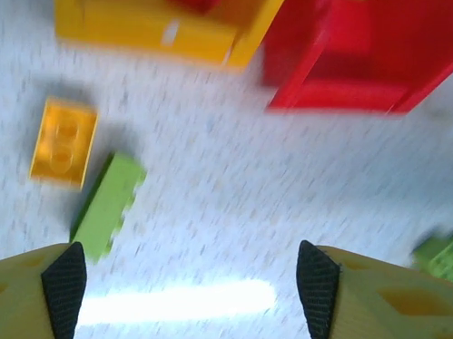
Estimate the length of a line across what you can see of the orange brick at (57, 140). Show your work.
True span ~ 3.2 cm
Edge pixels: (37, 136), (91, 149)
Apparent span = sqrt((91 - 37)**2 + (149 - 136)**2) = 56 px
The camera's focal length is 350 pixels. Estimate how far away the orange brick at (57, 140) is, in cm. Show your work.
Depth = focal length * true span / apparent span = 350 * 3.2 / 56 = 20.0 cm
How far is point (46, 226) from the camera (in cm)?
22.9
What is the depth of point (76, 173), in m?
0.214
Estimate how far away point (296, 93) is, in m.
0.228
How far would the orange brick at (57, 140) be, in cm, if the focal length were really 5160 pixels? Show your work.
Depth = focal length * true span / apparent span = 5160 * 3.2 / 56 = 294.9 cm
